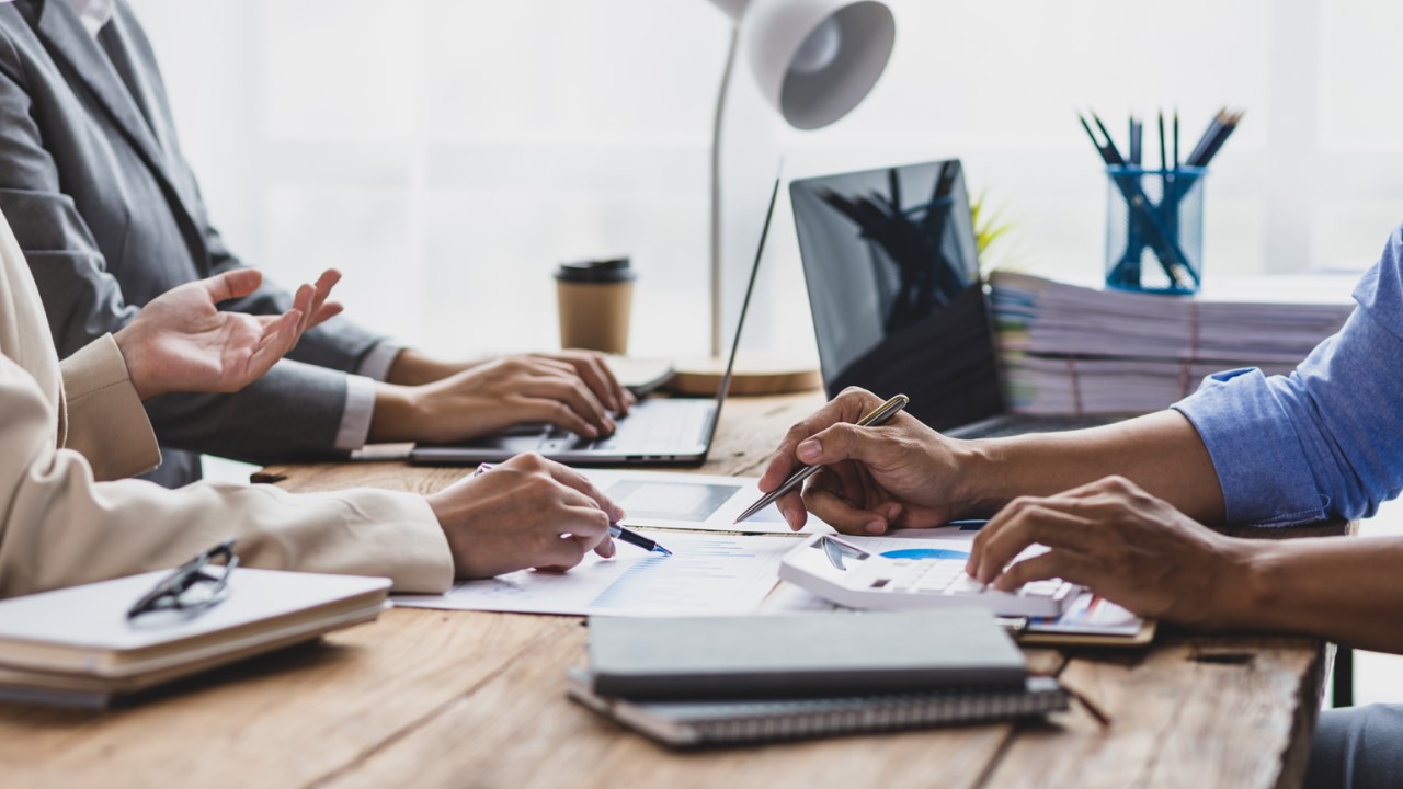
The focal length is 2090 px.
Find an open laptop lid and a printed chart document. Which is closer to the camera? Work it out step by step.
Open laptop lid: at (745, 309), depth ~ 127.2 cm
Printed chart document: at (636, 580), depth ~ 101.5 cm
Comparison: 101.5 < 127.2
Answer: printed chart document
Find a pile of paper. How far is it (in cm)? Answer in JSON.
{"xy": [1153, 338], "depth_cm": 144.4}
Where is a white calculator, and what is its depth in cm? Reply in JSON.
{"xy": [910, 580], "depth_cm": 96.3}
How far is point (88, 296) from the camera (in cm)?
132.9
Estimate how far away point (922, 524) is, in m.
1.106
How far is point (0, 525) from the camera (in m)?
0.922
